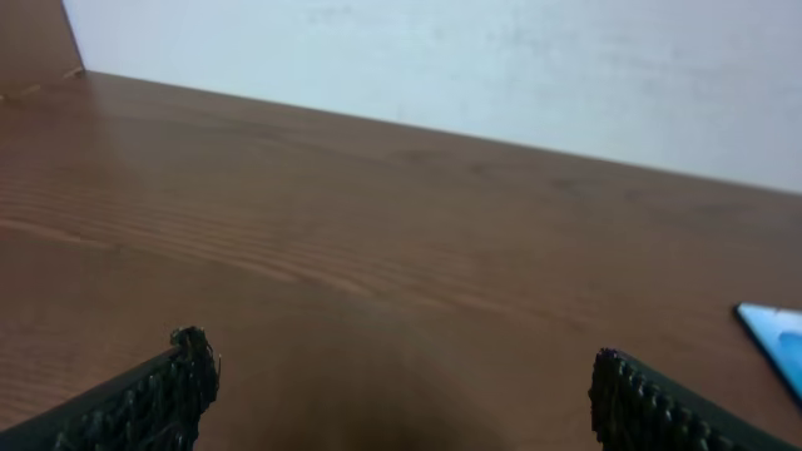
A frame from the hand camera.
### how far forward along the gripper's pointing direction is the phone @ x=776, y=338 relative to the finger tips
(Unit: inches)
approximately 7.6 in

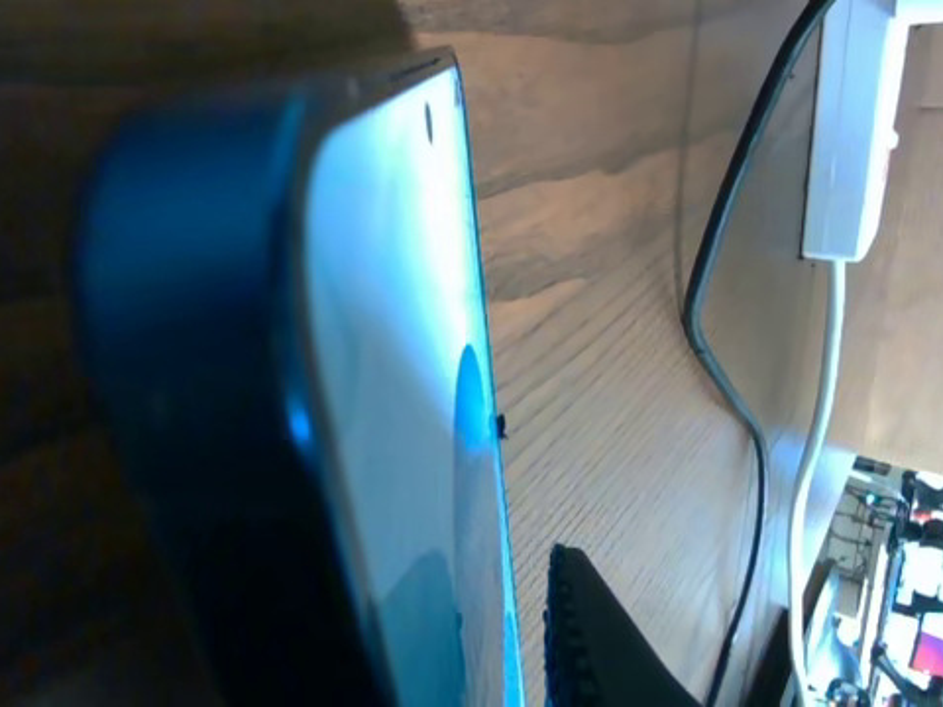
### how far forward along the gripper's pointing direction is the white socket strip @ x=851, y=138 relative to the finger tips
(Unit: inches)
approximately 8.4 in

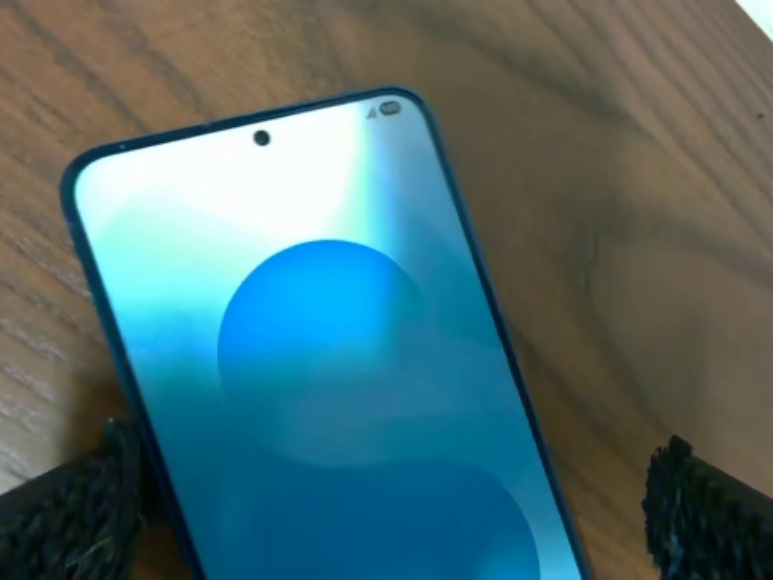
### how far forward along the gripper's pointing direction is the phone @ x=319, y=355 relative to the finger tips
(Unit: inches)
approximately 0.6 in

